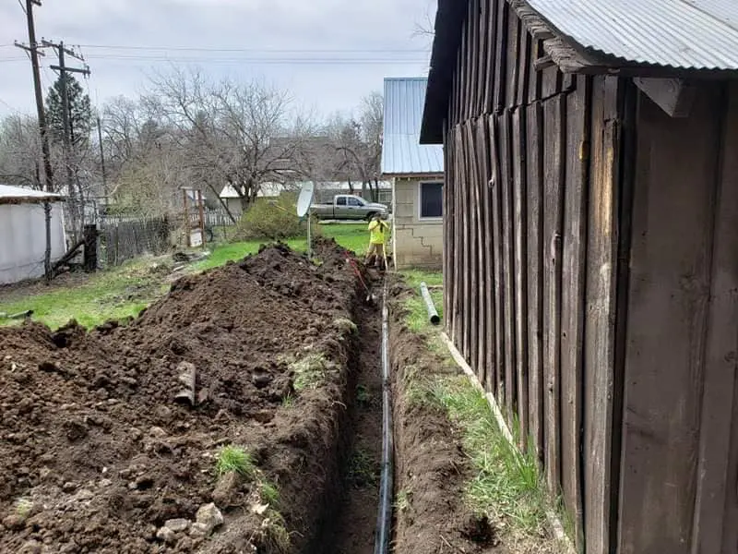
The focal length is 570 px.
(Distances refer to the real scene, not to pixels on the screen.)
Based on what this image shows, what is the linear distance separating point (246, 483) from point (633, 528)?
269cm

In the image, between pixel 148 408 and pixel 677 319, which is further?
pixel 148 408

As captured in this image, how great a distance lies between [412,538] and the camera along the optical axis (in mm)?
3844

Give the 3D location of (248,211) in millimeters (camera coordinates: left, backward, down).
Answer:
(5656, -26828, -3056)

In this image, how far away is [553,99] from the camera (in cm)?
357

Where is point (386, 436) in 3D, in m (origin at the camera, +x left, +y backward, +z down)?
(-0.20, -6.70, 1.87)

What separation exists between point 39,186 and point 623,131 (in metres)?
30.9

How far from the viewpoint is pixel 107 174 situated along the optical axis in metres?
40.0

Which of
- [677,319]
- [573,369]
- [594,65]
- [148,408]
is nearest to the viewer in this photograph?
[594,65]

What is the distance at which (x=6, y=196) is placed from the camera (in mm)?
15250

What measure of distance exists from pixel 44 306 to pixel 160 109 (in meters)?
27.5

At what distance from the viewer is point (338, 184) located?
5022cm

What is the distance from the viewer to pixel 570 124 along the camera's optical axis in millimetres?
3271

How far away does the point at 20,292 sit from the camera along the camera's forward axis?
14578 mm

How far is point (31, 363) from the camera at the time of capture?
5195mm

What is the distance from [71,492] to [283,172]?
3019 centimetres

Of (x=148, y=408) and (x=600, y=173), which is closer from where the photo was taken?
(x=600, y=173)

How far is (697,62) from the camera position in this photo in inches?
89.7

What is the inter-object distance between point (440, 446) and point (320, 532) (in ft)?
4.77

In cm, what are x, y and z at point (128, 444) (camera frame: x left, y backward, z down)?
(189, -449, 132)

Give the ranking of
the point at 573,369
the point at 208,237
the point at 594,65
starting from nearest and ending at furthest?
1. the point at 594,65
2. the point at 573,369
3. the point at 208,237

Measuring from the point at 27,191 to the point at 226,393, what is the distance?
50.4 ft

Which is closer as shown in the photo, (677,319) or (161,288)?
(677,319)
